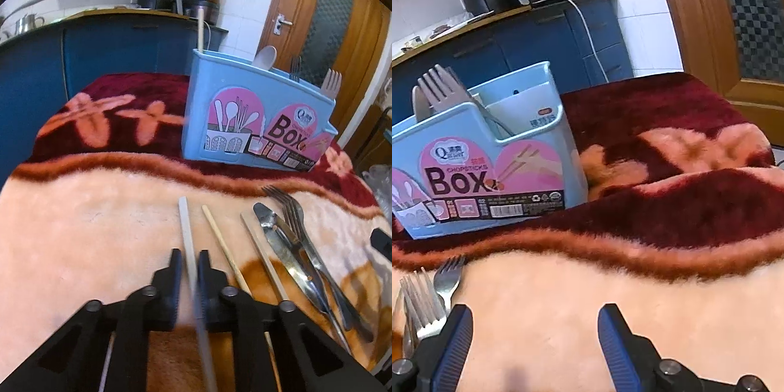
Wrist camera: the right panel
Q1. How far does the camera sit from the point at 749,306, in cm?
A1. 13.0cm

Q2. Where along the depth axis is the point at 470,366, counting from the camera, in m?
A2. 0.135m

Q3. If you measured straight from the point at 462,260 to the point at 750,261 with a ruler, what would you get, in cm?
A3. 20.1cm

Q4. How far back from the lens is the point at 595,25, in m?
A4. 1.208m

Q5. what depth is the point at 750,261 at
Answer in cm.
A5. 15.1cm

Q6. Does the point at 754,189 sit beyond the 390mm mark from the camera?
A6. no

